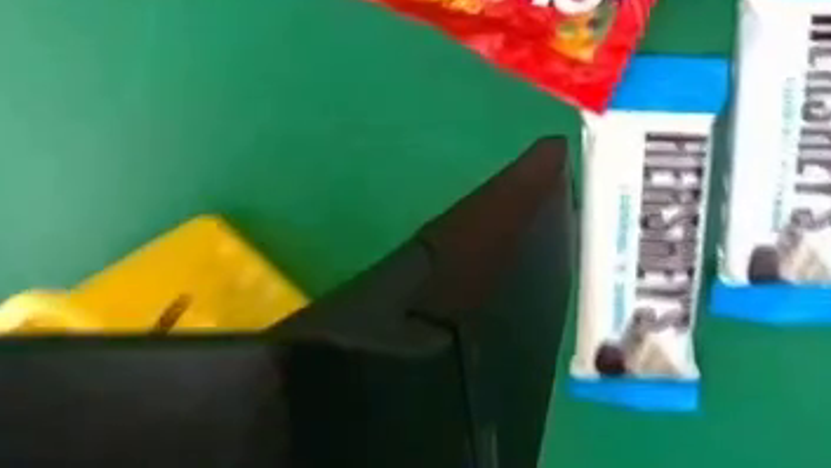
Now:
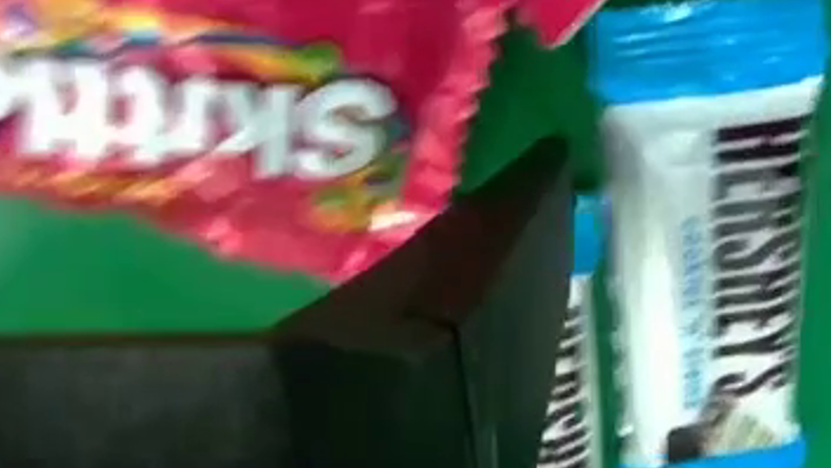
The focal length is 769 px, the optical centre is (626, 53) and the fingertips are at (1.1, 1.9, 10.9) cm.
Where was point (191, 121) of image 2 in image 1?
out of view
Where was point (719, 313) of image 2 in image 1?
[800, 156]
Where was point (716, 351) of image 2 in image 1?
[796, 186]
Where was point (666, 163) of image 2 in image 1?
[777, 33]
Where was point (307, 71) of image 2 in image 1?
out of view
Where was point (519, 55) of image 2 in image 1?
out of view
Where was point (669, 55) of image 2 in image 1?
out of view
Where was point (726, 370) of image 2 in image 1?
[801, 204]
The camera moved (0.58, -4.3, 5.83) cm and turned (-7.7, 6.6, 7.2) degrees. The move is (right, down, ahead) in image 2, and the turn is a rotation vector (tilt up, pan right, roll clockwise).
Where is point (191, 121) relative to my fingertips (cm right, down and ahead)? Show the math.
In image 1: out of view, so can't triangulate
Estimated depth ≈ 8.9 cm
Right of the camera = (x - centre x) * depth / focal length = (191 - 626) * 8.9 / 769 = -5.0 cm
Down from the camera = (y - centre y) * depth / focal length = (121 - 53) * 8.9 / 769 = 0.8 cm
From the fingertips = (right, down, depth) - fingertips = (-5.0, 0.8, 8.9) - (1.1, 1.9, 10.9) = (-6.1, -1.1, -2.0) cm
Between the fingers? no
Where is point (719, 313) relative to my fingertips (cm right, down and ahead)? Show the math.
In image 1: (800, 156)
Lens distortion: small
Without the rotation = (800, 156) rotated by (7.7, -6.6, -7.2) degrees = (713, 35)
Shift in y = 35 - 313 = -278 px
Pixels from centre = 35 - 53 = -18 px
Depth = (focal length * move down - pixels from centre * move ahead) / shift = (769 * (-4.3) - (-18) * 5.83) / (-278) = (-3306.7 - (-104.94)) / (-278) = -3201.76 / (-278) = 11.5 cm
Right of the camera = (x - centre x) * depth / focal length = (719 - 626) * 11.5 / 769 = 1.4 cm
Down from the camera = (y - centre y) * depth / focal length = (313 - 53) * 11.5 / 769 = 3.9 cm
From the fingertips = (right, down, depth) - fingertips = (1.4, 3.9, 11.5) - (1.1, 1.9, 10.9) = (0.3, 2.0, 0.6) cm
Between the fingers? no
